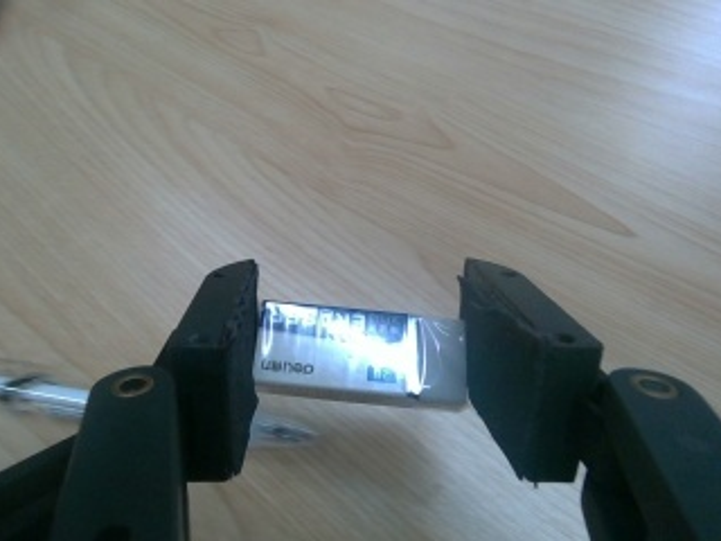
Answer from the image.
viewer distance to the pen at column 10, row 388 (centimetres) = 14.1
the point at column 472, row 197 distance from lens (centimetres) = 18.7
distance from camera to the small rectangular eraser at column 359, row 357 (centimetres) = 8.4
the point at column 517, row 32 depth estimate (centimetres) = 23.3
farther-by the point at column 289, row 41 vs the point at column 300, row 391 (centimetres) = 14.3
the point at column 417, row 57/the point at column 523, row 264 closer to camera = point at column 523, row 264
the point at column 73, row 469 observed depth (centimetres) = 5.0
